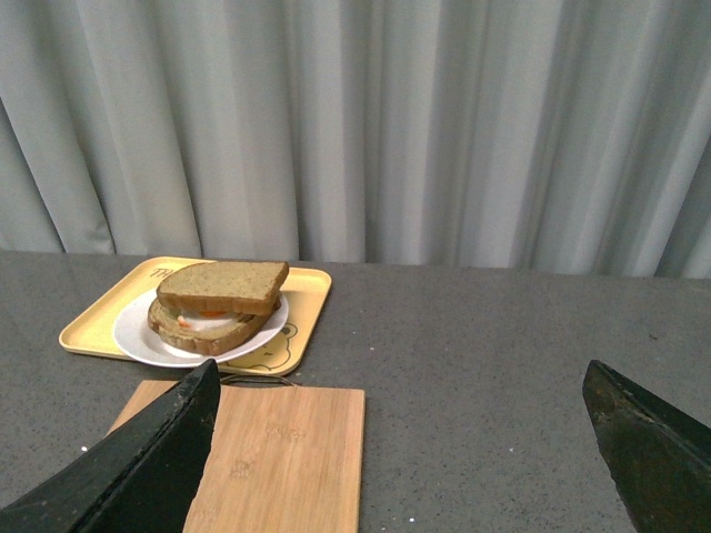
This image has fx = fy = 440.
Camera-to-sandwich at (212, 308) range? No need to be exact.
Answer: 515 mm
